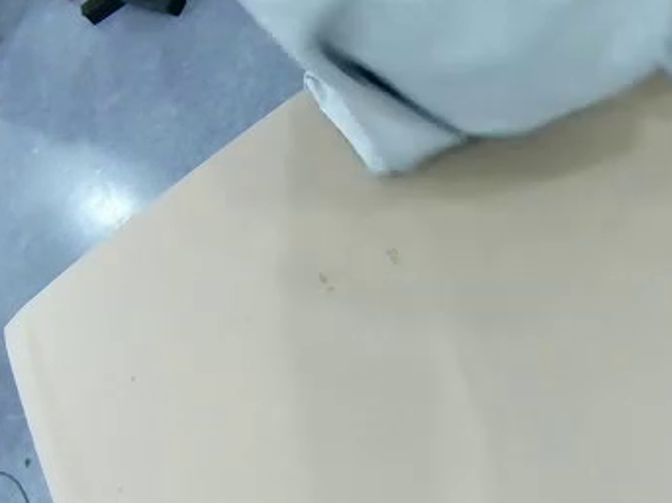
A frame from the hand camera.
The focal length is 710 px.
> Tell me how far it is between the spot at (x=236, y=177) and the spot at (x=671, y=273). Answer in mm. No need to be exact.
approximately 366 mm
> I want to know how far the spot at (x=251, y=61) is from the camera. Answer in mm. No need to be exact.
approximately 1871 mm
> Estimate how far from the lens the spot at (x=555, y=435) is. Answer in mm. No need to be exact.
approximately 441 mm
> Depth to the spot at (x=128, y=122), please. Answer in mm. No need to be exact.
approximately 1986 mm
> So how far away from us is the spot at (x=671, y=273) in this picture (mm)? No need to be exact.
approximately 445 mm
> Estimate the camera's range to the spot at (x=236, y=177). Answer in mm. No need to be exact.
approximately 614 mm
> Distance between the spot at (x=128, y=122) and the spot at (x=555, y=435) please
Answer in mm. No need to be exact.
approximately 1788 mm
